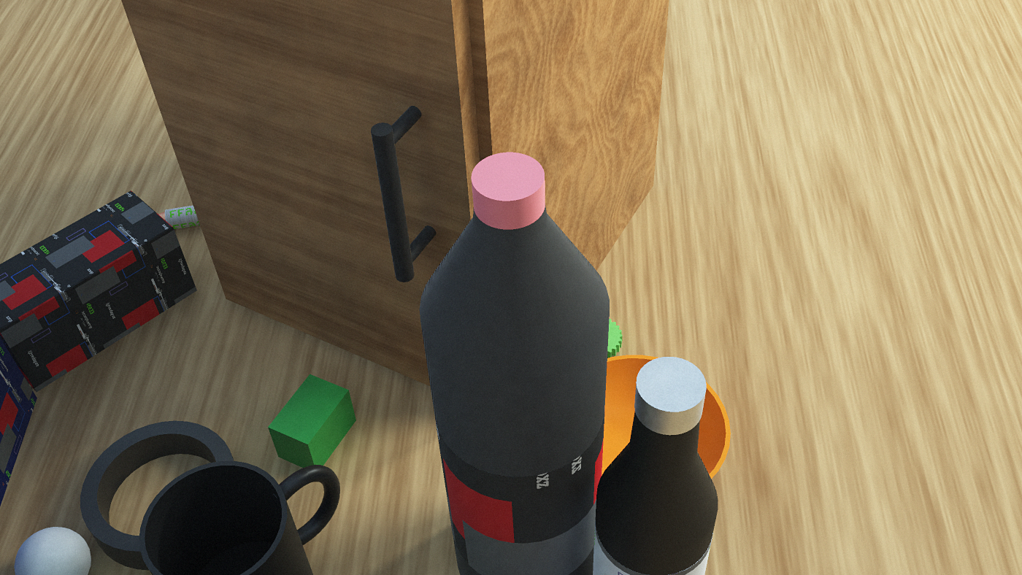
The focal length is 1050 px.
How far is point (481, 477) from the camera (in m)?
0.523
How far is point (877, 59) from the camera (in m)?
0.993
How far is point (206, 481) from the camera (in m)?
0.609
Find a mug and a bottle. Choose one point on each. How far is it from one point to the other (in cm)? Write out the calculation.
Mug: pixel (233, 522), depth ~ 64.5 cm
Bottle: pixel (517, 380), depth ~ 45.8 cm
Offset across the image ~ 20.2 cm
Depth offset = 64.5 - 45.8 = 18.7 cm
Distance = sqrt(offset across the image**2 + depth offset**2) = sqrt(20.2**2 + 18.7**2) = 27.5 cm
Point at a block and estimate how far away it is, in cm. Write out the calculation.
Pixel: (312, 422)
Edge pixels: (285, 460), (339, 386)
Size in pixels = sqrt((339 - 285)**2 + (460 - 386)**2) = 92 px
Real size ~ 6.0 cm
Distance from the camera = focal length * real size / size in pixels = 1050 * 6.0 / 92 = 68.5 cm
